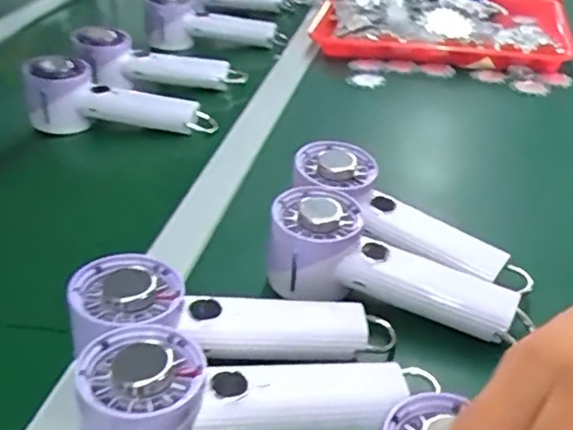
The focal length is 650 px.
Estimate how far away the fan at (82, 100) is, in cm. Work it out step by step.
Endpoints: (29, 121), (217, 122)
Physical span: about 20.2 cm
Span in pixels = sqrt((217 - 29)^2 + (122 - 121)^2) = 188 px
Depth = focal length * physical span / span in pixels = 650 * 20.2 / 188 = 69.8 cm
